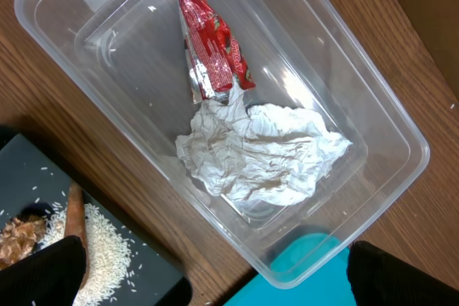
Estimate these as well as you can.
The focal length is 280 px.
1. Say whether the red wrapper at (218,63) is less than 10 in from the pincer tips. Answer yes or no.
Yes.
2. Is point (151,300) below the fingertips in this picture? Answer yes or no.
Yes.
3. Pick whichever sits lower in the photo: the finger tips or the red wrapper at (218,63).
The finger tips.
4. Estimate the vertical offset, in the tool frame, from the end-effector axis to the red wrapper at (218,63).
1.3 in up.
